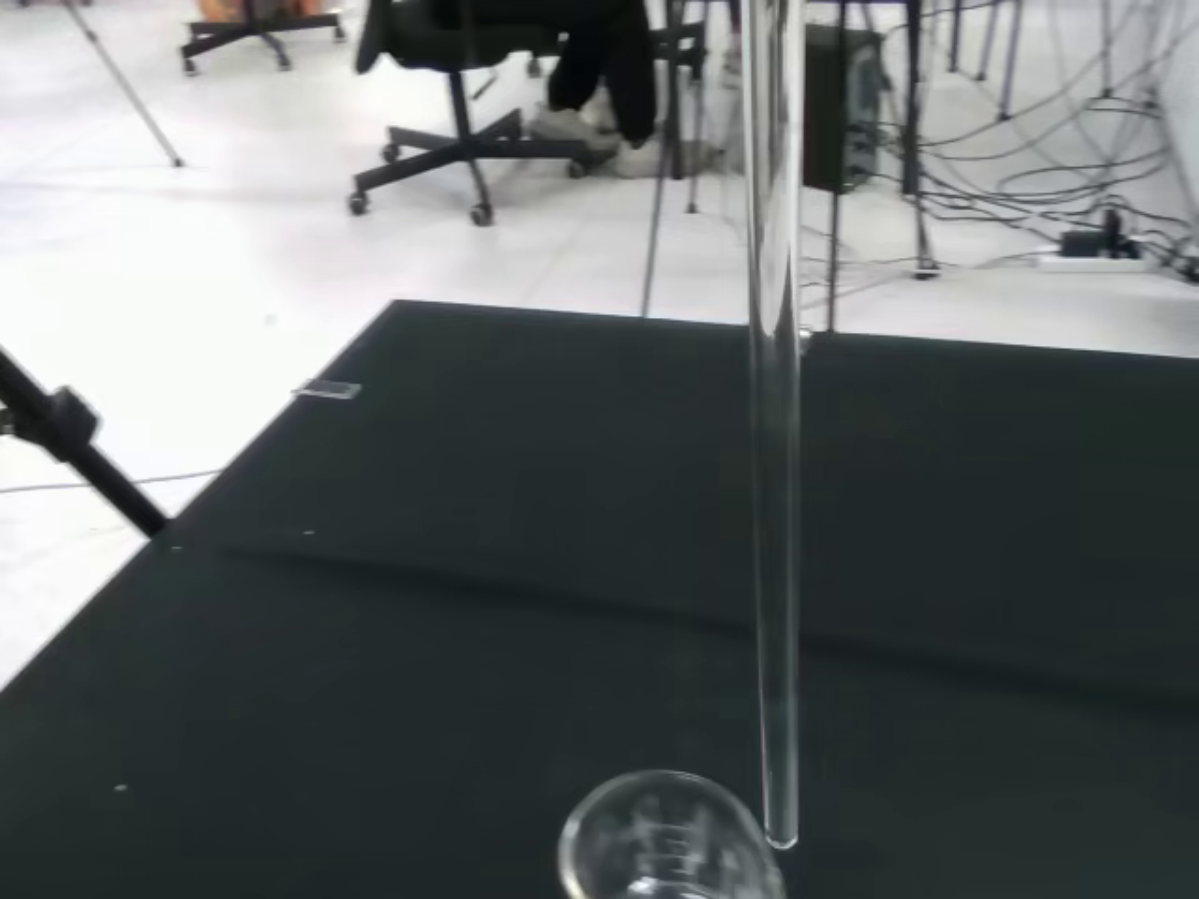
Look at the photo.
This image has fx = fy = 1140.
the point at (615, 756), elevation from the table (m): 0.000
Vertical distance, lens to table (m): 0.427
